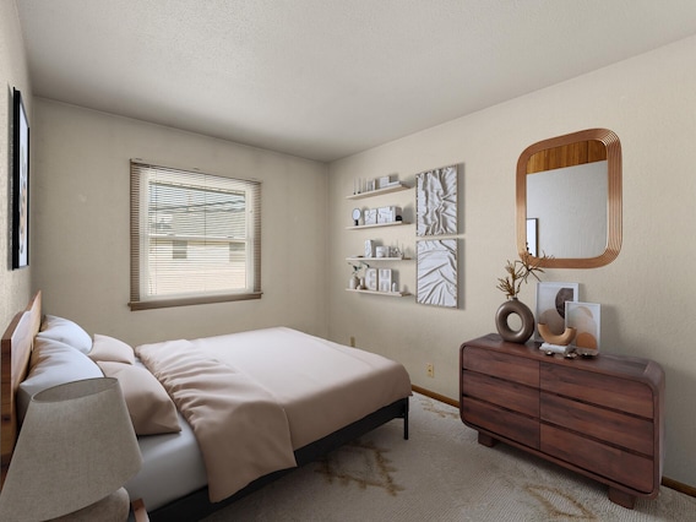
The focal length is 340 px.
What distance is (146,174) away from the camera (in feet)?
10.9

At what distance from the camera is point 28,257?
2.26m

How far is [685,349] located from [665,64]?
69.2 inches

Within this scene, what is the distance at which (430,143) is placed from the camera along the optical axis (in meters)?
3.45

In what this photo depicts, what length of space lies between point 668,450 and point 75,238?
15.1ft

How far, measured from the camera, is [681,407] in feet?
6.79

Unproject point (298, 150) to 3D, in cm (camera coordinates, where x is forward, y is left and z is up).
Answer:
(416, 59, 133)

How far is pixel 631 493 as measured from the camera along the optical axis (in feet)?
6.06

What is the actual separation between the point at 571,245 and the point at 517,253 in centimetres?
39

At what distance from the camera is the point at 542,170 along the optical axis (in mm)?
2672

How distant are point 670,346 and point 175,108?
159 inches

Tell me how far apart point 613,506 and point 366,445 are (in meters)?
1.49

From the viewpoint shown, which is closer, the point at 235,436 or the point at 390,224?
the point at 235,436

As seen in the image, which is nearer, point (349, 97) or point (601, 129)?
point (601, 129)

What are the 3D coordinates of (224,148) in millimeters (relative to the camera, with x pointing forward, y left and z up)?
(3808, 1348, 1231)

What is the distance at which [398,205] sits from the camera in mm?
3779

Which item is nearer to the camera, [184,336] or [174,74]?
[174,74]

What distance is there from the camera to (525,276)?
2.73m

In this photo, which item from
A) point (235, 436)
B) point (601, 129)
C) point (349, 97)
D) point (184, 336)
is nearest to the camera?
point (235, 436)

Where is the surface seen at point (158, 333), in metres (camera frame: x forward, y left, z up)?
(3.38, 1.84, -0.71)

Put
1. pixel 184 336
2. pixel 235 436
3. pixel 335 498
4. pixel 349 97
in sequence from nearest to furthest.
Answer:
pixel 235 436 < pixel 335 498 < pixel 349 97 < pixel 184 336

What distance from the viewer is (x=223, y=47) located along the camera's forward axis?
6.99 ft

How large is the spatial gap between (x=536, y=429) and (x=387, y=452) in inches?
39.5
